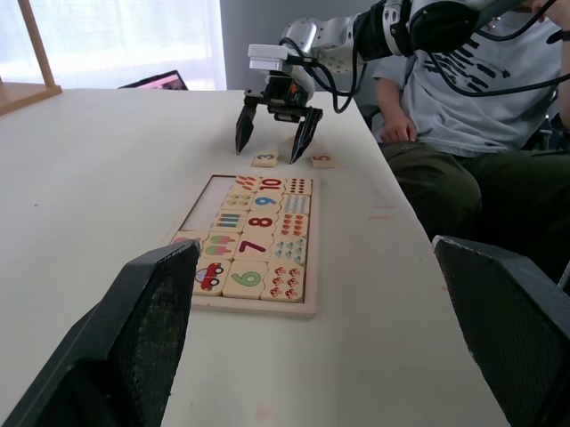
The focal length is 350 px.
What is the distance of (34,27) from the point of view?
2.119ft

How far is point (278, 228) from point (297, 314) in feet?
0.310

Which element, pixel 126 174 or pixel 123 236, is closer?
pixel 123 236

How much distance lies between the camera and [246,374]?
19.1 centimetres

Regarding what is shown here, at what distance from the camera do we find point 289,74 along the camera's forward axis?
427 millimetres

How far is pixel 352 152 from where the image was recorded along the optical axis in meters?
0.464

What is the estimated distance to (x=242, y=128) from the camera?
0.452 meters

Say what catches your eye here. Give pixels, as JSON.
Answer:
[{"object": "seated person", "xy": [471, 102]}]

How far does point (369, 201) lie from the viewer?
0.356 meters

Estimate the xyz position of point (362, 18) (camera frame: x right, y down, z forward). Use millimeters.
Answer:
(95, -240, 429)

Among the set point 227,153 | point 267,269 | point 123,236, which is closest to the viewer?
point 267,269

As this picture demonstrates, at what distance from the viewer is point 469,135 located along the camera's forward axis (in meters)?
0.936

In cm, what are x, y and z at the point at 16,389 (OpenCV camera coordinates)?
(-14.1, 9.2, 18.2)

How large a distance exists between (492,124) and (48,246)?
3.330ft

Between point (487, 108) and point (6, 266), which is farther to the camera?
point (487, 108)

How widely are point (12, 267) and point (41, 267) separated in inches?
0.85

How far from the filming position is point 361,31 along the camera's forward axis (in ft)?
1.416

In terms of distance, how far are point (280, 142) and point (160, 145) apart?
163mm
